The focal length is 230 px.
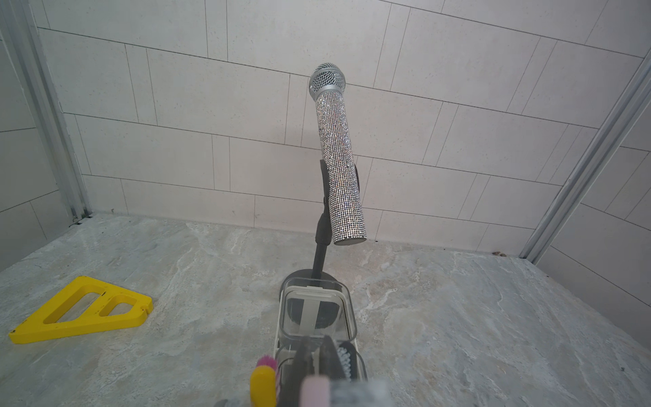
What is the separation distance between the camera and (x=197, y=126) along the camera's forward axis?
47.3cm

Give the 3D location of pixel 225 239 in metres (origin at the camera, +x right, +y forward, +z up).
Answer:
(-0.194, 0.488, -0.052)

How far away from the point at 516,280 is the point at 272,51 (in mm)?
696

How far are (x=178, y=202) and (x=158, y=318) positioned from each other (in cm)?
29.6

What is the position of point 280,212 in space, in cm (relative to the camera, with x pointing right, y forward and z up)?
(-8.9, 56.4, 0.2)

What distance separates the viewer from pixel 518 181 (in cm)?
56.3

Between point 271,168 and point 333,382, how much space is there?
485mm

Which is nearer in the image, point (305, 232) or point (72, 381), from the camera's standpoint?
point (72, 381)

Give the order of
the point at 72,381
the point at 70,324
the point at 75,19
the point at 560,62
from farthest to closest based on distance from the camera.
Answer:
the point at 560,62
the point at 75,19
the point at 70,324
the point at 72,381

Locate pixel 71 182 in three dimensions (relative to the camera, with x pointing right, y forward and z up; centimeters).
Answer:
(-52.1, 48.3, 6.3)

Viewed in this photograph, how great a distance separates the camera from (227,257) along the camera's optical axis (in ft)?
1.449

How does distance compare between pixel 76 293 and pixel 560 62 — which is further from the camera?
pixel 560 62

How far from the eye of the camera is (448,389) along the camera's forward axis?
29.0 cm

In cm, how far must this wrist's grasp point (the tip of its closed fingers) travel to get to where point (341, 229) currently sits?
16.1

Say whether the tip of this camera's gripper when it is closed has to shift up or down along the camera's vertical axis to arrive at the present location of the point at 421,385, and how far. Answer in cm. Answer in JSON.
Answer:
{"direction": "down", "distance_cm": 15.4}

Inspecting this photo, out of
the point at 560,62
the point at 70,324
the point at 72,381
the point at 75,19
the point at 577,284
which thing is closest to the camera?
the point at 72,381

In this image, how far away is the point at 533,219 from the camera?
24.08 inches

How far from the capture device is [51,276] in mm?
348

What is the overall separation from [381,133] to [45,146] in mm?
670

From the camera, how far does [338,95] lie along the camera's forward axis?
0.950ft

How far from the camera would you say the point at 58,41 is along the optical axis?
40.1 cm

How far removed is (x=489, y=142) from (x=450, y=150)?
3.55 inches

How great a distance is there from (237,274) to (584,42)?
78.5 centimetres

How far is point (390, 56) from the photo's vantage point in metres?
0.440

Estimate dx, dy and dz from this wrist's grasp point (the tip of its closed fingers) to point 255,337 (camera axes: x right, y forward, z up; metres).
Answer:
(-0.083, 0.216, -0.109)

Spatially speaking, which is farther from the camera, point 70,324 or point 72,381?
point 70,324

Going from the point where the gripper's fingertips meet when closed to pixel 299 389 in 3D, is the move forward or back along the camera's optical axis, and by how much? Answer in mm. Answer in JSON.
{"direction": "back", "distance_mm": 30}
